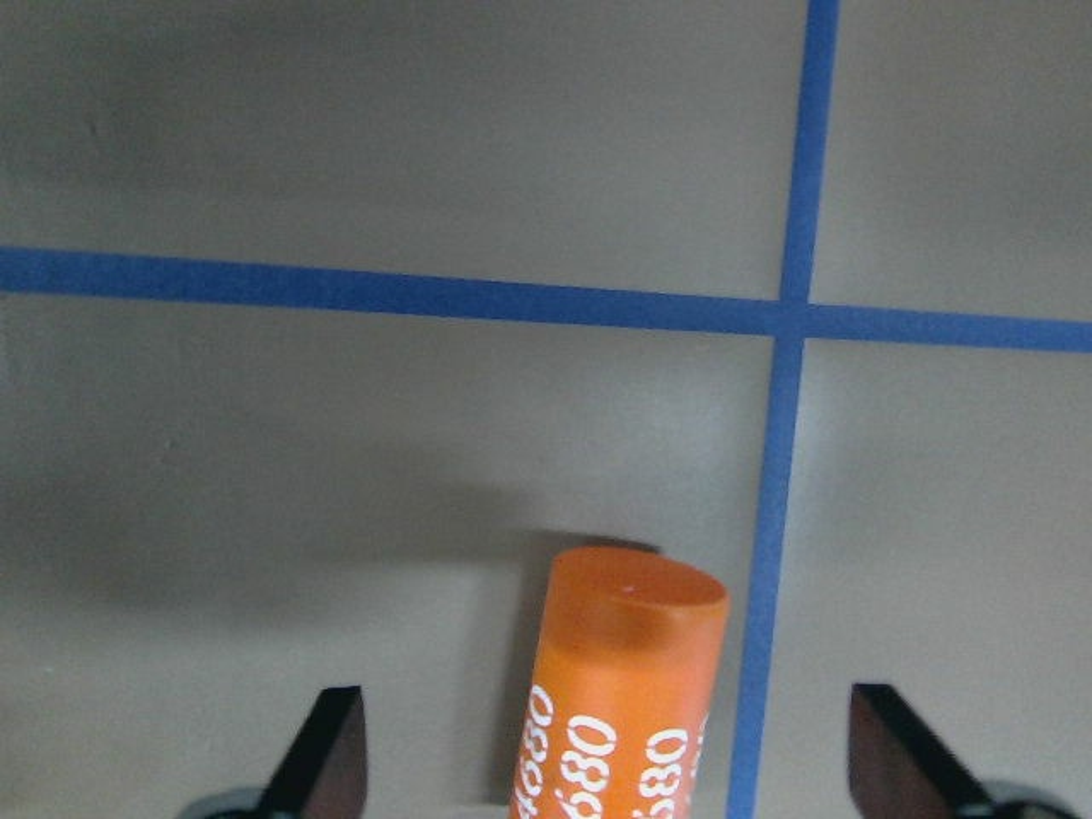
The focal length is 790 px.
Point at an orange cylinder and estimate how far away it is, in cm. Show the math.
Pixel: (635, 621)
Opposite edges: (533, 677), (706, 708)
Size in pixels = sqrt((706 - 533)^2 + (708 - 677)^2) = 176 px
Actual size: about 4.4 cm
Distance from the camera = focal length * actual size / size in pixels = 790 * 4.4 / 176 = 19.8 cm
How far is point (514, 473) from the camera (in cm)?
21.5
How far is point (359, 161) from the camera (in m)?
0.193
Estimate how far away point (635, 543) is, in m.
0.227
